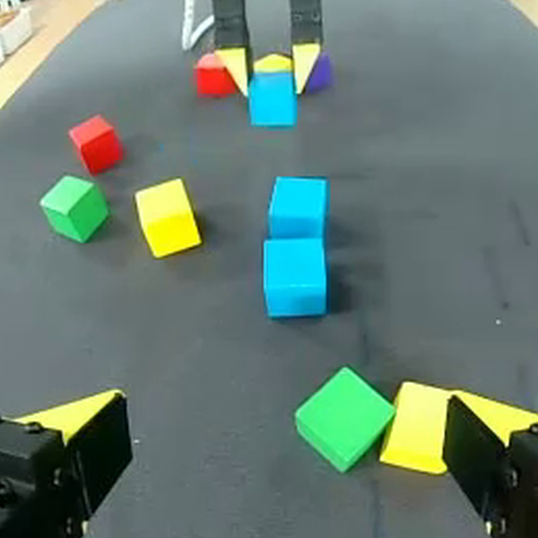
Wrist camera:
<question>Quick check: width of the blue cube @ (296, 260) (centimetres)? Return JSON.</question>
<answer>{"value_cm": 2.9}</answer>
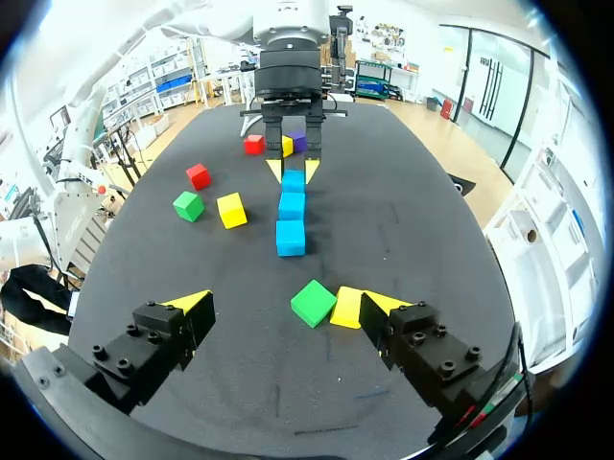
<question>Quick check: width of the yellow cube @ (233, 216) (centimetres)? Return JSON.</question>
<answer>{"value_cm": 2.9}</answer>
